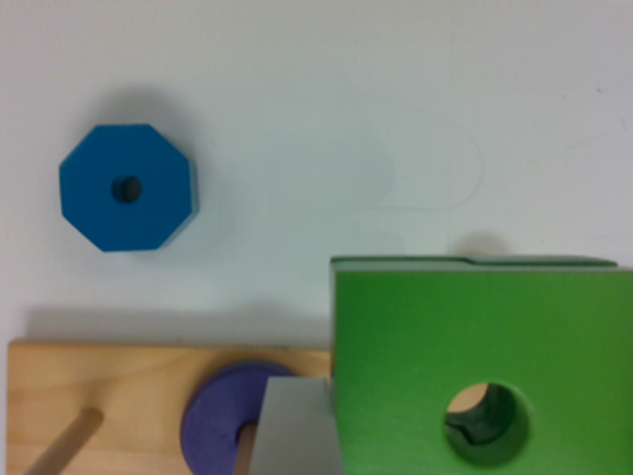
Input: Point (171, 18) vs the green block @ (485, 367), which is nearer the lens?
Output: green block @ (485, 367)
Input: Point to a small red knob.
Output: not found
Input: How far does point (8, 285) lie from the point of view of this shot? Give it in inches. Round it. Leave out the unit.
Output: 14
